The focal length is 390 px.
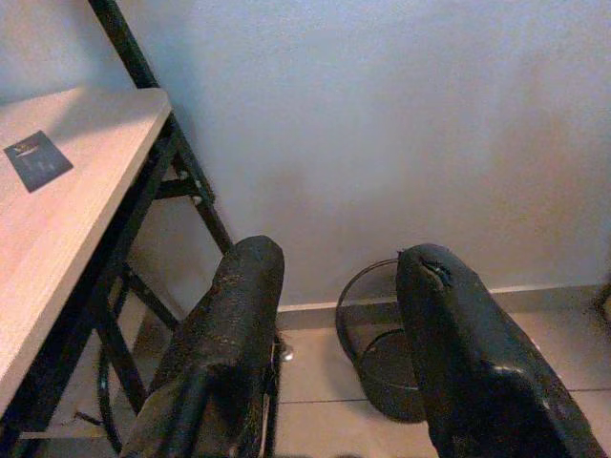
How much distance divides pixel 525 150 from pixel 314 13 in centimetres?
37.4

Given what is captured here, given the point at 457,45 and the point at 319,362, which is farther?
the point at 319,362

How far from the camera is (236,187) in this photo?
652mm

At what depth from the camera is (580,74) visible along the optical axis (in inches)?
19.86

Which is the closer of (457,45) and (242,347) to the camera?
(242,347)

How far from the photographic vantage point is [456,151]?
59.2 centimetres

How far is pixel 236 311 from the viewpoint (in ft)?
0.217

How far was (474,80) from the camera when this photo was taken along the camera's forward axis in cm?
51.1

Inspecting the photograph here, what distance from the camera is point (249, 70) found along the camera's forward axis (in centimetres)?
50.5

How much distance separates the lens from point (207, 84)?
0.519 m

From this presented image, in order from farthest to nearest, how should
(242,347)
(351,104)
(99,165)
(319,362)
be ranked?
(319,362), (351,104), (99,165), (242,347)

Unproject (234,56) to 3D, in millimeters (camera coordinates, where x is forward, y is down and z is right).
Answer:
(493, -219, -94)

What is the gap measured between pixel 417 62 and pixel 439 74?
36 mm

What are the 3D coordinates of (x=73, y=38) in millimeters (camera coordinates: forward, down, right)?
(468, -230, -284)

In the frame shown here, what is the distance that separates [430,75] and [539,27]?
0.134 meters

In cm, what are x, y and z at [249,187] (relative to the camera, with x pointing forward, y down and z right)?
(65.2, -6.8, -9.8)

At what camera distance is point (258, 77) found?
513 mm

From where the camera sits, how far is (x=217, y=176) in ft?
2.080

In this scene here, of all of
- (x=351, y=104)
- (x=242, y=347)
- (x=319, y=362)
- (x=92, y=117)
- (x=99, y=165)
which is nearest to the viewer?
(x=242, y=347)

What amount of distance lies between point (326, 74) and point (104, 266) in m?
0.355

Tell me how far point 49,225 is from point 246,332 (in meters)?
0.338

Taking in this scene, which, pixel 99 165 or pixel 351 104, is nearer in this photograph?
pixel 99 165

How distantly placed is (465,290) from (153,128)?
0.411 m
